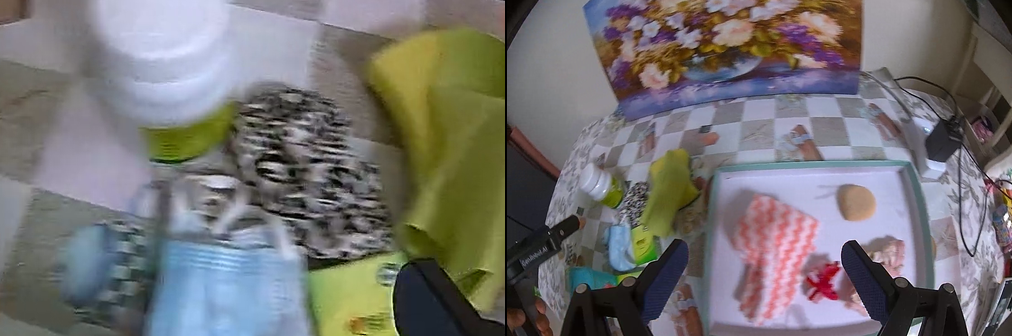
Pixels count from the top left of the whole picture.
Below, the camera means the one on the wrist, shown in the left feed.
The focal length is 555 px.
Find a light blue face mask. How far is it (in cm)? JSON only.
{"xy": [224, 330], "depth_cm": 22.0}
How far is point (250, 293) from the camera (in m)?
0.226
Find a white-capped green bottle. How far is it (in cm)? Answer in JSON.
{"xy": [161, 50], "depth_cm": 18.8}
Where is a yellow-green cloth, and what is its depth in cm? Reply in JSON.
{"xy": [477, 149], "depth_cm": 21.8}
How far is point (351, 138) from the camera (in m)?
0.277
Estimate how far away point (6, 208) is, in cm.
27.1
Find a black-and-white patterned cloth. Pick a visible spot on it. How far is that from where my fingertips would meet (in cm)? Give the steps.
Where the fingertips would meet: at (174, 254), depth ≈ 13.1 cm
Black-and-white patterned cloth: at (305, 176), depth ≈ 23.4 cm
Forward = object depth - fingertip depth = 23.4 - 13.1 = 10.3 cm
Right of the fingertips ≈ 5.6 cm
Down from the fingertips ≈ -0.6 cm
Total distance = √(forward² + right² + down²) = √(10.3² + 5.6² + (-0.6)²) = 11.7 cm
